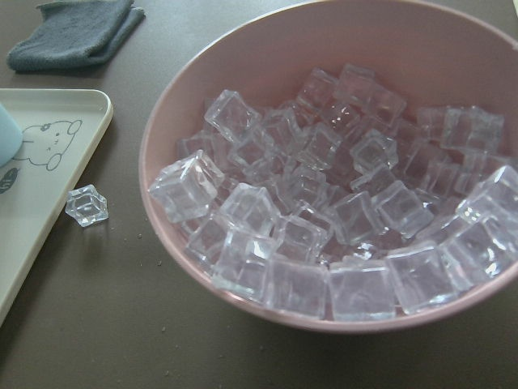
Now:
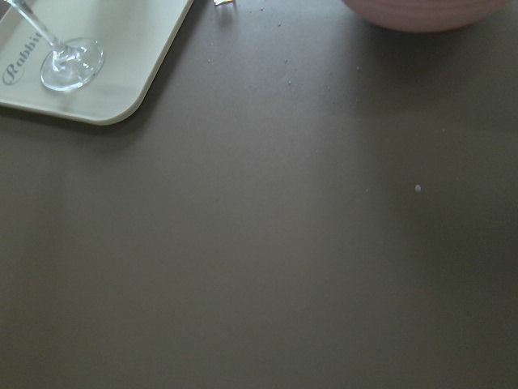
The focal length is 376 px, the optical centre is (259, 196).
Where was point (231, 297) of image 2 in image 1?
out of view
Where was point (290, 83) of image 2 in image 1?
hidden
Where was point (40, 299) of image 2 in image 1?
out of view
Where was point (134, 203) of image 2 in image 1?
out of view
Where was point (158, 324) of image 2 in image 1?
out of view
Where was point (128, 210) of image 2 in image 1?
out of view
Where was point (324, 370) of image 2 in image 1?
out of view
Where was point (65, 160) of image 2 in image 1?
out of view
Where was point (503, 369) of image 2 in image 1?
out of view
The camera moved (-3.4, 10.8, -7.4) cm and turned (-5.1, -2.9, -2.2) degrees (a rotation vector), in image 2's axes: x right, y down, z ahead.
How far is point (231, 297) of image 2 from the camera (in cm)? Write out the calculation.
Match in image 1: out of view, so can't triangulate
Depth ≈ 26.3 cm
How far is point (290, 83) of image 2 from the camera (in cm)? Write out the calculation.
Match in image 1: hidden, so can't triangulate
Depth ≈ 34.3 cm
